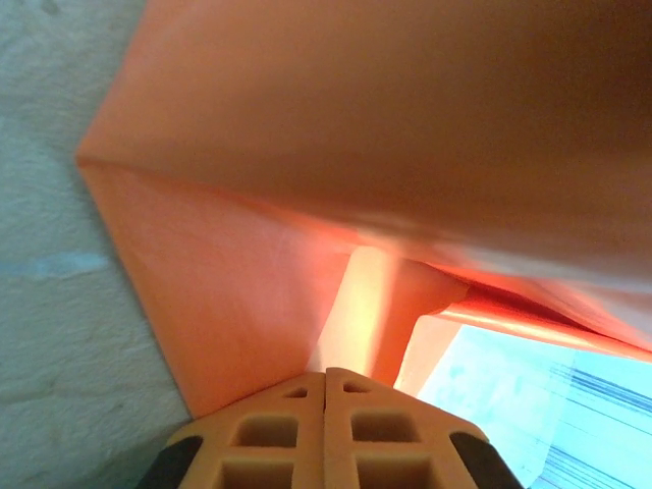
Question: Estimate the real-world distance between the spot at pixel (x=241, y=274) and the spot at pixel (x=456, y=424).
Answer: Approx. 4.4cm

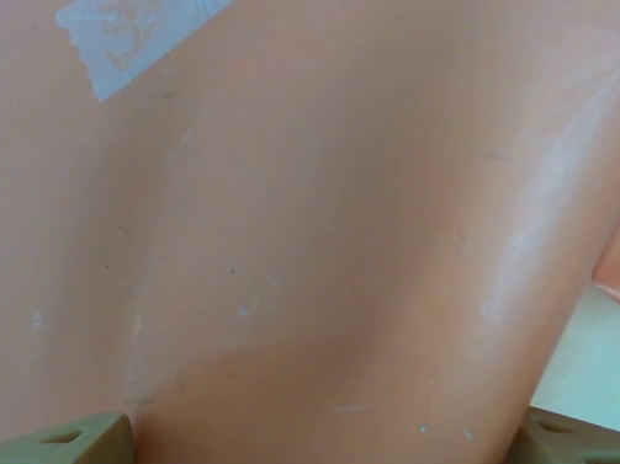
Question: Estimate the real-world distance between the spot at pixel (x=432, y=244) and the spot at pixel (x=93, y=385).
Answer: Approx. 7.0cm

